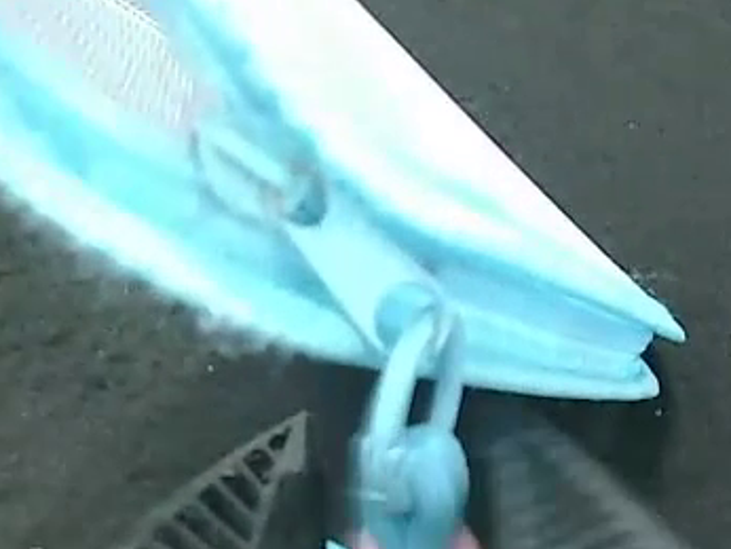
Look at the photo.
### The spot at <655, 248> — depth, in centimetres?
28.9 cm.

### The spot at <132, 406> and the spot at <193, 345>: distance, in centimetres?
2.3 cm.

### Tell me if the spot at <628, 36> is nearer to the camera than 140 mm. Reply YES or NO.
NO.

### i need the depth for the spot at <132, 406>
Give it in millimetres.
234 mm.

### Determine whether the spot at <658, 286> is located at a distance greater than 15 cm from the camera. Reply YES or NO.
YES.

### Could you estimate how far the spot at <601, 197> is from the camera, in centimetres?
30.1 cm.

